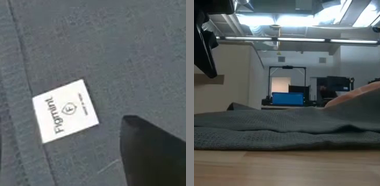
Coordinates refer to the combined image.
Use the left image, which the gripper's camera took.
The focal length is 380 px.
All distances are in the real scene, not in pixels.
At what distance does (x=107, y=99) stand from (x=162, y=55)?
0.126 ft

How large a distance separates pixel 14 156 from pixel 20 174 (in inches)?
0.41

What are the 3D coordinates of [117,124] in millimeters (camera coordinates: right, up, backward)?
(12, -17, -208)

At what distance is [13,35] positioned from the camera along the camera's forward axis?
0.21 metres

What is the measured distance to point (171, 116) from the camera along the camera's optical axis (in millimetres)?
210

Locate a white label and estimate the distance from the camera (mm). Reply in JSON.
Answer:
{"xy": [66, 111], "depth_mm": 208}

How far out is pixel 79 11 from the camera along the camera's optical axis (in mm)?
214

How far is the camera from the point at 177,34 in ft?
0.70

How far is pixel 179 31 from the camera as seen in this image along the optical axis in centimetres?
21.5

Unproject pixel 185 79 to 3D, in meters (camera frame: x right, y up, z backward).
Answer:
(0.048, 0.008, -0.213)

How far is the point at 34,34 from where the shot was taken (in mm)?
212

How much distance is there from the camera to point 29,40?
0.21 metres

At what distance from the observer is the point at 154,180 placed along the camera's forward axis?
0.296ft

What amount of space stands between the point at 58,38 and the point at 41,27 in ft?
0.04

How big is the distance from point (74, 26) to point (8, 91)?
52 mm
